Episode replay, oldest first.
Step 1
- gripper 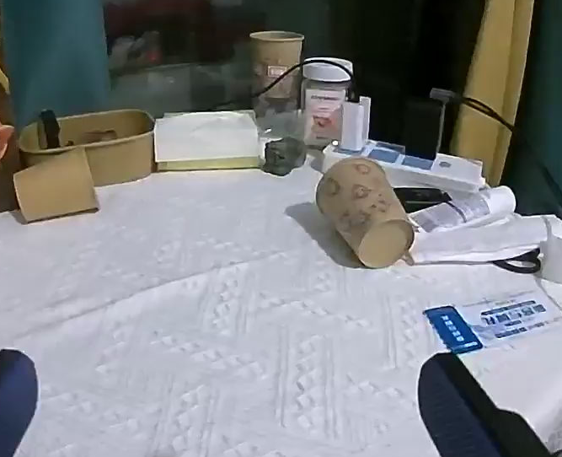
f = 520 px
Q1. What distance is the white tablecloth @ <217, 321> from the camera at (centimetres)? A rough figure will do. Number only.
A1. 39

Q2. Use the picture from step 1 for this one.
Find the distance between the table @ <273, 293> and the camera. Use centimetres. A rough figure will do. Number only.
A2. 42

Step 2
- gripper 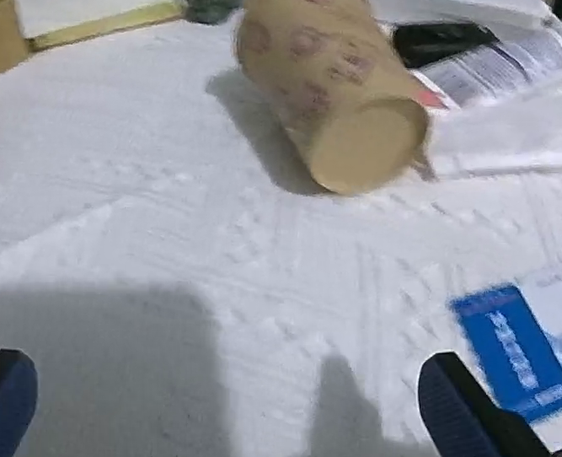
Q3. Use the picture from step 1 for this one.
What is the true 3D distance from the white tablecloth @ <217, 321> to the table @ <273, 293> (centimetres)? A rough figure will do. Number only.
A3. 6

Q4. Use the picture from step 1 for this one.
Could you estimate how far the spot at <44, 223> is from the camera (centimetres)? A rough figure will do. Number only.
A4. 50

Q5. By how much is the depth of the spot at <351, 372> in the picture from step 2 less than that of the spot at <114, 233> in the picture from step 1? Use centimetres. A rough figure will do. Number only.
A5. 32

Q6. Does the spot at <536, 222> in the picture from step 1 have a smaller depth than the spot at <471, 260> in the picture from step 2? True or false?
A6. false

